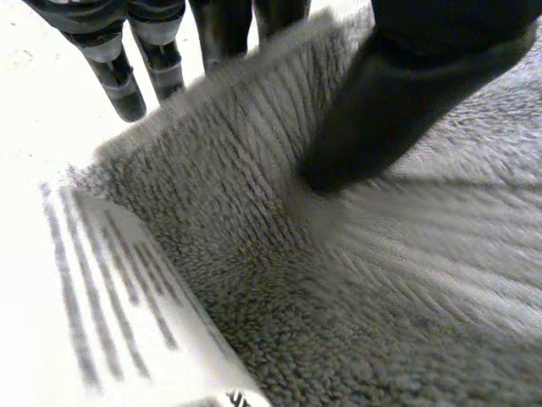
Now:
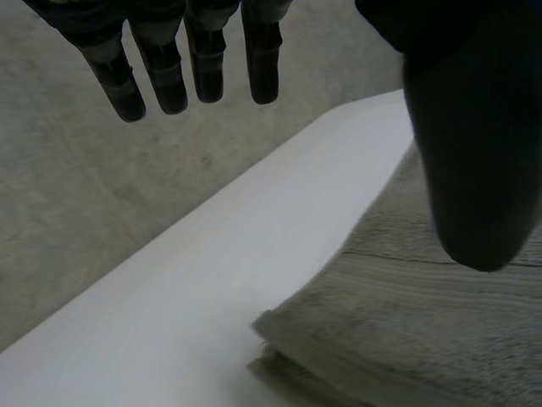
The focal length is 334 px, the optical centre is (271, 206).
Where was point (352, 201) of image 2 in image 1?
out of view
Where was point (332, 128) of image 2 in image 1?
out of view
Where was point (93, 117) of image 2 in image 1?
out of view
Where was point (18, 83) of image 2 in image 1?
out of view
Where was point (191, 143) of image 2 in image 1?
out of view
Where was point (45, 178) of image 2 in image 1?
out of view
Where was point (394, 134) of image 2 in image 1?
out of view
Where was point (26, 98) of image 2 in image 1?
out of view
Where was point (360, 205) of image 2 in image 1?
out of view
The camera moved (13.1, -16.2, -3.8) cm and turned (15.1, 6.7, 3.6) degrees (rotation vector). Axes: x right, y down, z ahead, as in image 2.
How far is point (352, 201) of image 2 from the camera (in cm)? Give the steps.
In image 1: out of view, so can't triangulate
Depth by eye: about 51.0 cm
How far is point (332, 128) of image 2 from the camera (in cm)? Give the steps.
In image 1: out of view, so can't triangulate
Depth by eye: about 82.7 cm
